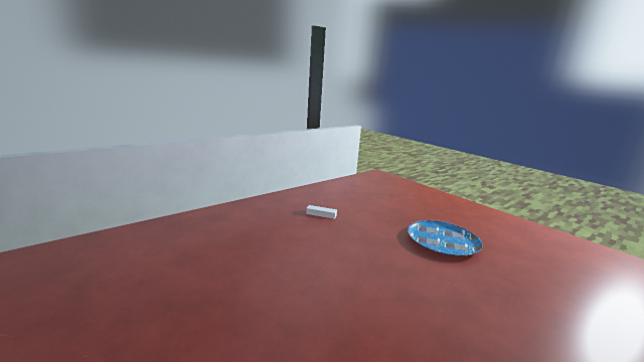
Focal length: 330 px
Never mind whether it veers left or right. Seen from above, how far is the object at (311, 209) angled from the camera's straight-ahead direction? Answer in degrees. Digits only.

76

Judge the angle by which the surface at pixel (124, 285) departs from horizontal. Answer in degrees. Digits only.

0

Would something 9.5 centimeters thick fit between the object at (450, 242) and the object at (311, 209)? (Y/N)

Y

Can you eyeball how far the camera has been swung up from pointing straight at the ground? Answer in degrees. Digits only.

71

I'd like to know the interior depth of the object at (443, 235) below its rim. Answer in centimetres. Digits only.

0.9

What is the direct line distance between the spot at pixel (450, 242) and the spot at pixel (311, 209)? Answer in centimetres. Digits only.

29.7

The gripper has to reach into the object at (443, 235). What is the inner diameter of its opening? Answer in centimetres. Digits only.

14.0

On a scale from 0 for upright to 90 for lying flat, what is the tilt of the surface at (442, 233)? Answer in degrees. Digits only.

90

